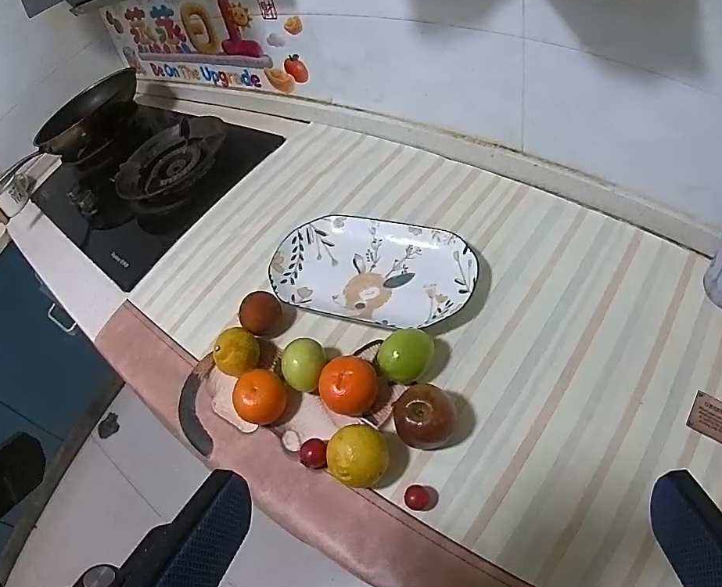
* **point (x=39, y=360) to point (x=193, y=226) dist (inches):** 36.4
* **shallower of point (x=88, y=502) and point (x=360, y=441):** point (x=360, y=441)
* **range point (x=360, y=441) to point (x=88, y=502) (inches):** 57.5
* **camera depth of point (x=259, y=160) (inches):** 33.7
